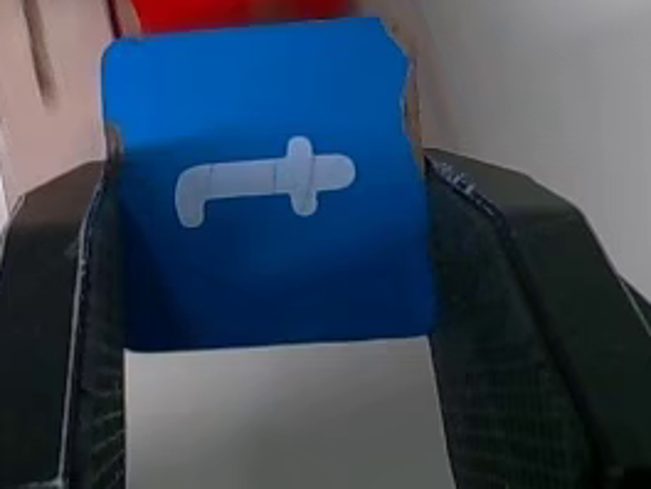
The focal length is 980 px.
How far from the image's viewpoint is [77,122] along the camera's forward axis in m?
0.144

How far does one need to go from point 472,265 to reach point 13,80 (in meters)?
0.090

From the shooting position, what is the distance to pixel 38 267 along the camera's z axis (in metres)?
0.072

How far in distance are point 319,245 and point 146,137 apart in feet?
0.064

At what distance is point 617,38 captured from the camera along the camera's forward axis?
0.166 meters

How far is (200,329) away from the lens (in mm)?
93

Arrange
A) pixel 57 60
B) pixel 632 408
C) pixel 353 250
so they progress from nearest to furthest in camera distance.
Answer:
pixel 632 408 < pixel 353 250 < pixel 57 60

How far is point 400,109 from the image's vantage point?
9.6 centimetres

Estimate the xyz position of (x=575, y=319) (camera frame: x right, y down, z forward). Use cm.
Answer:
(1.7, 0.5, 7.2)

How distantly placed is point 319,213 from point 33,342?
34 millimetres

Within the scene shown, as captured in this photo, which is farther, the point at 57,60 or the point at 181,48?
the point at 57,60

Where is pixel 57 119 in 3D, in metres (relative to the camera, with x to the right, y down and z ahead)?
(-0.041, -0.019, 0.144)

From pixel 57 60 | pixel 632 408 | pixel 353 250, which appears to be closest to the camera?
pixel 632 408

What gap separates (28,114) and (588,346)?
101 millimetres

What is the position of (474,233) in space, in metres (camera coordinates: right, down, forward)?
(0.012, -0.001, 0.082)

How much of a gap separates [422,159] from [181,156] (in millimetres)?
23

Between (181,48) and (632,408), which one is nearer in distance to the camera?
(632,408)

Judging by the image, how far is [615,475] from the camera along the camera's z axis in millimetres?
64

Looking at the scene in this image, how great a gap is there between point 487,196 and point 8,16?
0.093m

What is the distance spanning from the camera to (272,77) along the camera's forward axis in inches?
3.77

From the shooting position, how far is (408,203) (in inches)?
3.68

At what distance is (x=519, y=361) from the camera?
0.074 m
